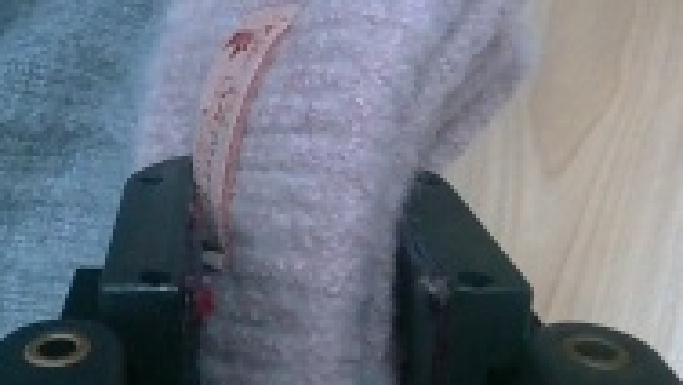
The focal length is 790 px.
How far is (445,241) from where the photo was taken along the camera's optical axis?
8.5 centimetres

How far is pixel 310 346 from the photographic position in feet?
0.279

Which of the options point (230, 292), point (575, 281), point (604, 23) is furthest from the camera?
point (604, 23)

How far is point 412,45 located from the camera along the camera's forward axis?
0.095 metres

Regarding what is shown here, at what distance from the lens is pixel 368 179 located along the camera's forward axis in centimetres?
8.9

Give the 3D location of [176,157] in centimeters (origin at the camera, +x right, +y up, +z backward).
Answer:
(-2.2, 0.5, -10.1)

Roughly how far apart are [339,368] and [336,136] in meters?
0.026

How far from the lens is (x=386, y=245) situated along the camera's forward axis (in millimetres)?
90

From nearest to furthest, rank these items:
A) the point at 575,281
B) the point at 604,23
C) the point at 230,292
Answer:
the point at 230,292
the point at 575,281
the point at 604,23

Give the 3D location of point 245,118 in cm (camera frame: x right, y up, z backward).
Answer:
(-1.2, 0.9, -9.7)

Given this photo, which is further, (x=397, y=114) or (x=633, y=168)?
(x=633, y=168)

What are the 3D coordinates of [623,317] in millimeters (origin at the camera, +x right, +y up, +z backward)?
(70, -32, -216)

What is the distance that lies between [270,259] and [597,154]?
0.543 feet

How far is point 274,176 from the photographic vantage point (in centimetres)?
9.2

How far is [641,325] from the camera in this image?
0.703 ft

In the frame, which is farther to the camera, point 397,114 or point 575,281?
point 575,281

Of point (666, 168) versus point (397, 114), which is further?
point (666, 168)

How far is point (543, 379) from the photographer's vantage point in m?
0.071

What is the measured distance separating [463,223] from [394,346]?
0.051ft

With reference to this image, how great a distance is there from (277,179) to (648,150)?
0.545 ft

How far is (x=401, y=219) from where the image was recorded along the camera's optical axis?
9.2 centimetres

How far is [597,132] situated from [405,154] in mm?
157

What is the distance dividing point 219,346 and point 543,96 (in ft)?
0.582
